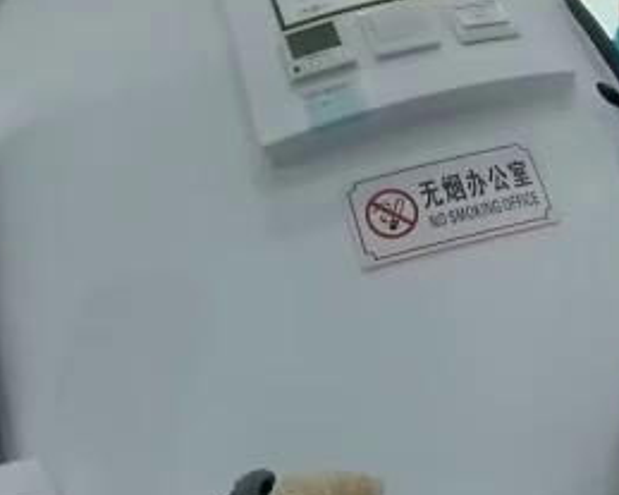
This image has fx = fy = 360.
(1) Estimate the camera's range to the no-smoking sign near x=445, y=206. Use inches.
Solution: About 17.5 in
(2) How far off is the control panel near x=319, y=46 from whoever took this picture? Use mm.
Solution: About 488 mm
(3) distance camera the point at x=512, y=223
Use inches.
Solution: About 16.7 in
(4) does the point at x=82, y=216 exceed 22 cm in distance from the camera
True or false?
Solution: True
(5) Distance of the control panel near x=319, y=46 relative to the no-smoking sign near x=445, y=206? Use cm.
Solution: About 27.2 cm
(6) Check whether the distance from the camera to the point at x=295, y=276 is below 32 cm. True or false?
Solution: False
